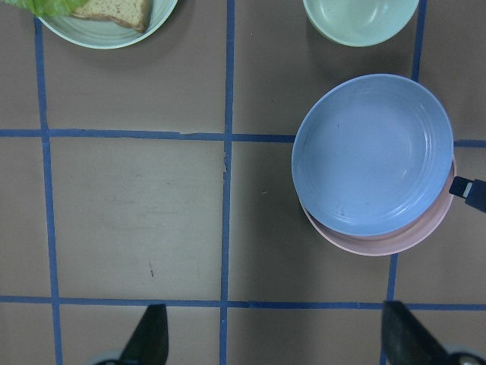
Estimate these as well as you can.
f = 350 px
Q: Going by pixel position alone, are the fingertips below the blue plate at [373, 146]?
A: yes
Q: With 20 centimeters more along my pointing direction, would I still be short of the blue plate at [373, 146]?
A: yes
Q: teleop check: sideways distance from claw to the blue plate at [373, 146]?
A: right by 16.0 centimeters
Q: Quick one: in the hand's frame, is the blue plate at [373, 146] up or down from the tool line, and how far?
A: up by 7.4 centimeters
